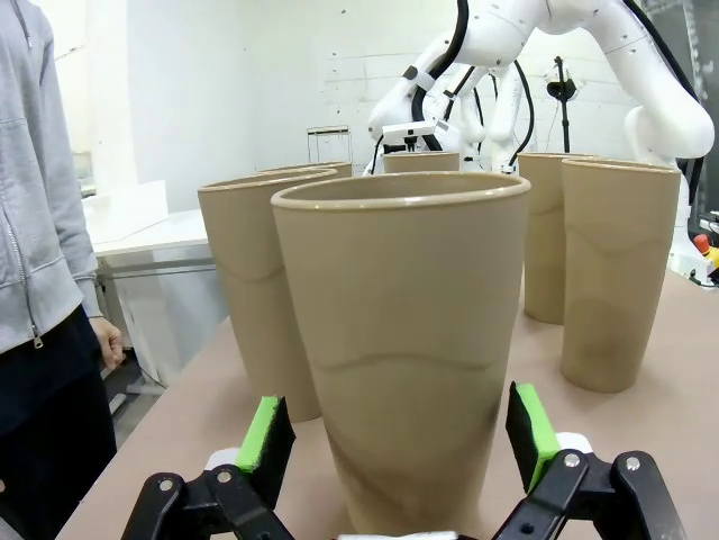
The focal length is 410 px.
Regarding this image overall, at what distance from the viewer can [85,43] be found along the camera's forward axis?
1339mm

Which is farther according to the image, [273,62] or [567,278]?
[273,62]

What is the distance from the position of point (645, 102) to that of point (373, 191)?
735 mm

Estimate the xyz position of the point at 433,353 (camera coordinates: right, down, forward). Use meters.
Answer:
(0.020, 0.021, 0.111)

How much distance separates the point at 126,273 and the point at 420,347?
76.08 inches

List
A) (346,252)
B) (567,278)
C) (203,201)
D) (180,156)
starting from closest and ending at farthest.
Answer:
1. (346,252)
2. (203,201)
3. (567,278)
4. (180,156)

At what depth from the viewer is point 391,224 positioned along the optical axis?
0.317 feet

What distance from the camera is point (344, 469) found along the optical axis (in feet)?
0.48

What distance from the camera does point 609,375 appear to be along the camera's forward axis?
0.24m

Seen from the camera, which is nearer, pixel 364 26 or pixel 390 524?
pixel 390 524

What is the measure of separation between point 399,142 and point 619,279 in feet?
1.36

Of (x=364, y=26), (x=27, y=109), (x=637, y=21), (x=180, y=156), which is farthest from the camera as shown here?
(x=364, y=26)

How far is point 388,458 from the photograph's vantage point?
0.13 meters

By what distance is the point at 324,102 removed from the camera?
3.24 metres

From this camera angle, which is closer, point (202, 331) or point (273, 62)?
point (202, 331)

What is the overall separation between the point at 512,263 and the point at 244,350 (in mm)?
196

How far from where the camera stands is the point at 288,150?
3344 mm

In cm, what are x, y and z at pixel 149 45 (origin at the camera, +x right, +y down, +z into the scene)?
(-101.4, -111.4, 154.5)

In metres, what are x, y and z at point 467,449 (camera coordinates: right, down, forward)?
(0.038, 0.061, 0.133)

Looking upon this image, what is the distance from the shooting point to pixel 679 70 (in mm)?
521

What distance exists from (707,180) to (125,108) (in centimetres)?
449.9

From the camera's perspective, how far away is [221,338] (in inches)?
15.51

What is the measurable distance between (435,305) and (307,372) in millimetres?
168
